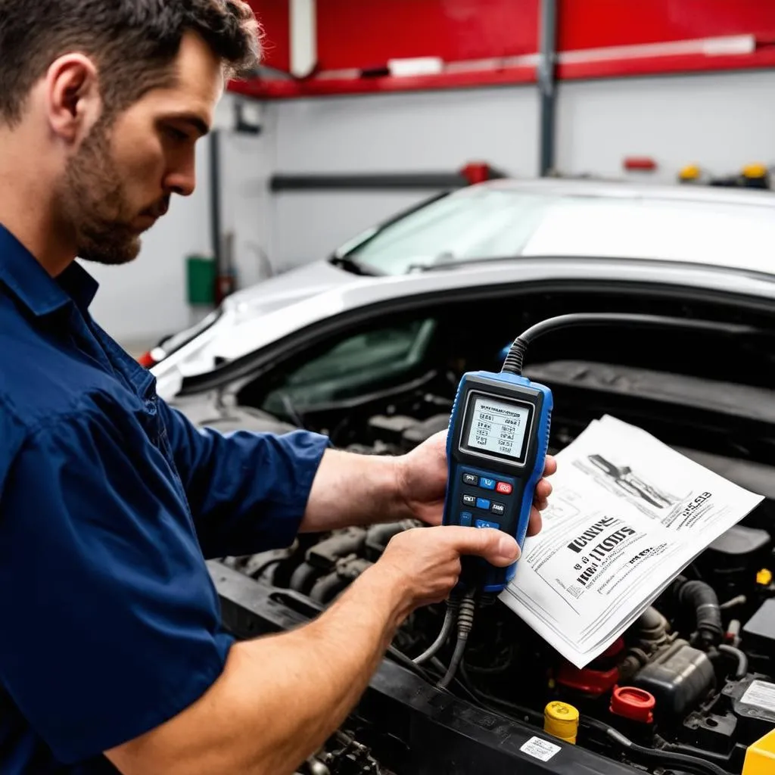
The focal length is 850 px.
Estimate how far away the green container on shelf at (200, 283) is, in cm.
542.6
